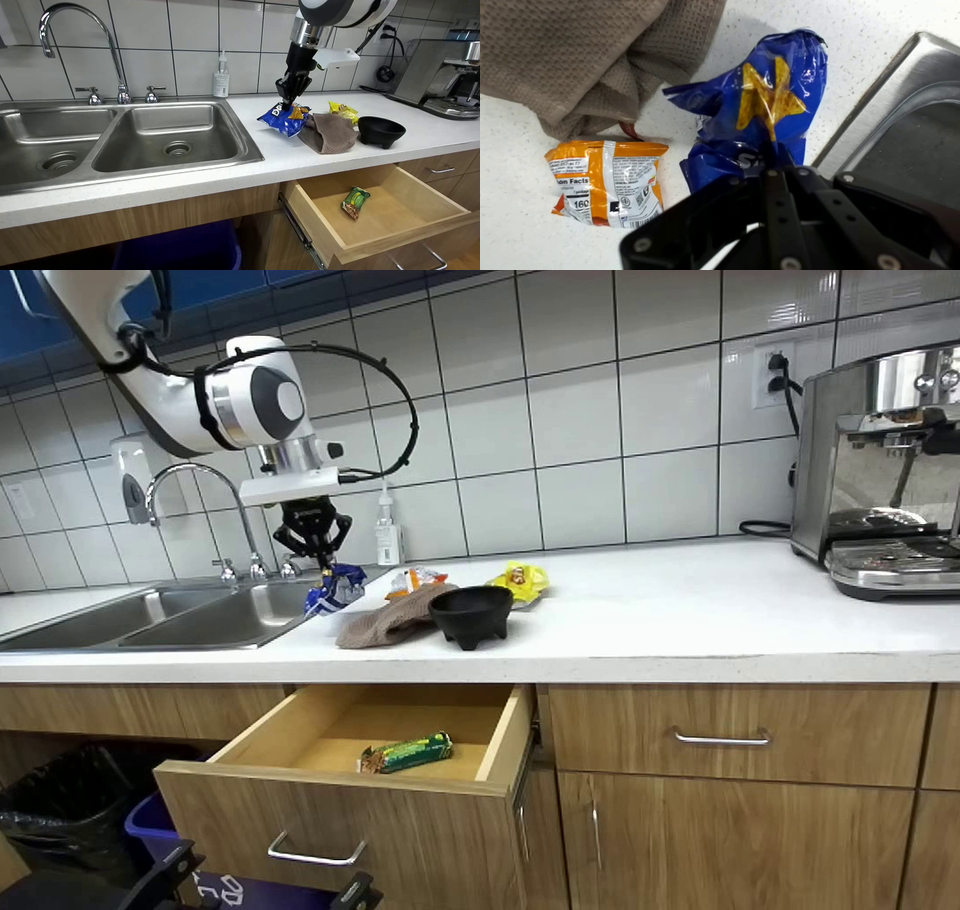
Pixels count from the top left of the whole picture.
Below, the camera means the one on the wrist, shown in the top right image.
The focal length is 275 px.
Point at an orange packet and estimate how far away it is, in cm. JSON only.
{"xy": [605, 184], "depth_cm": 25.9}
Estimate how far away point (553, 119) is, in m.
0.22
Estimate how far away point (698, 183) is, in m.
0.16
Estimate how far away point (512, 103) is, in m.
0.26
